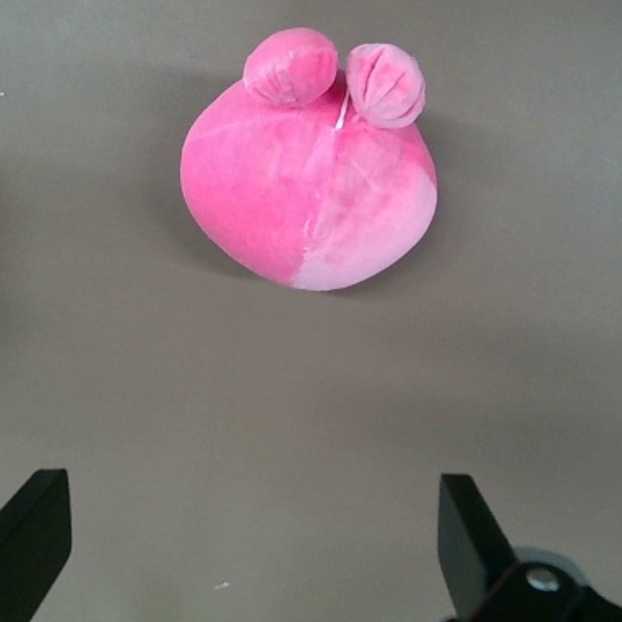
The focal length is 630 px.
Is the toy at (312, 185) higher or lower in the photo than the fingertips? higher
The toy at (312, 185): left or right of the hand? right
